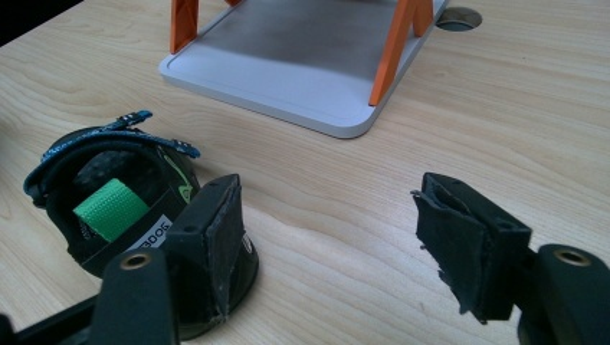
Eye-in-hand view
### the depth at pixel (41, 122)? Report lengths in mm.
roughly 324 mm

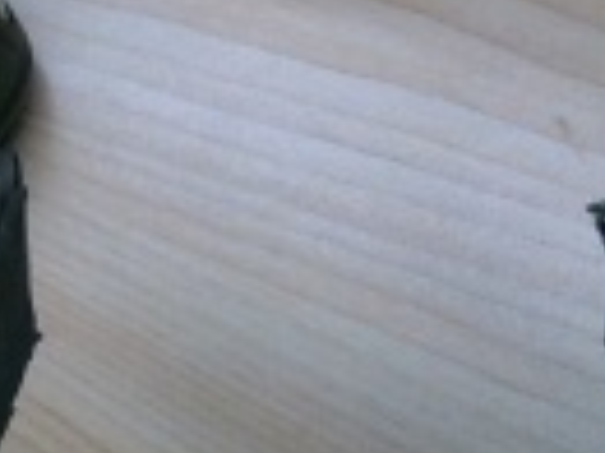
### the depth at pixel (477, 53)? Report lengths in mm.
roughly 184 mm

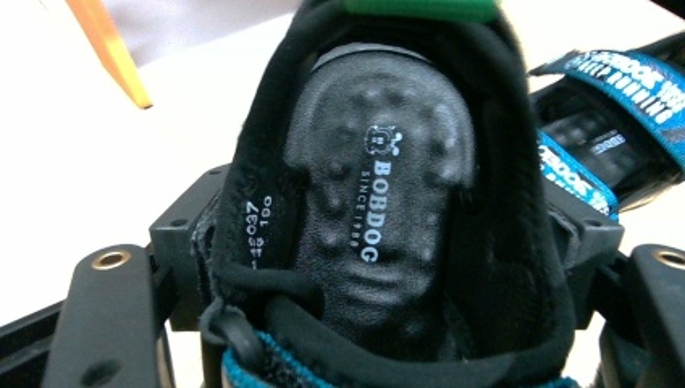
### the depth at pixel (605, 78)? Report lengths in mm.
roughly 138 mm

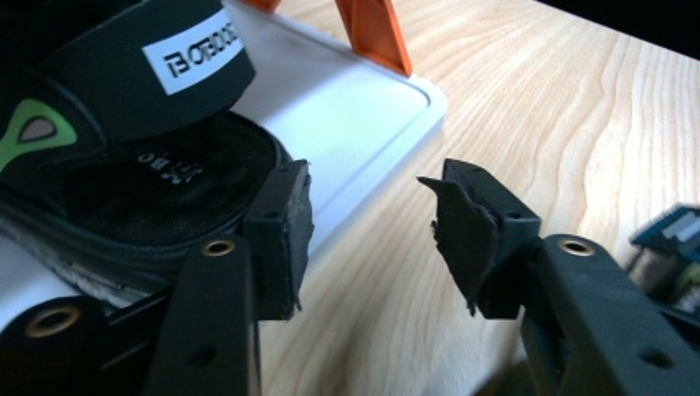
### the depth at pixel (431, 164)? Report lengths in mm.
roughly 183 mm

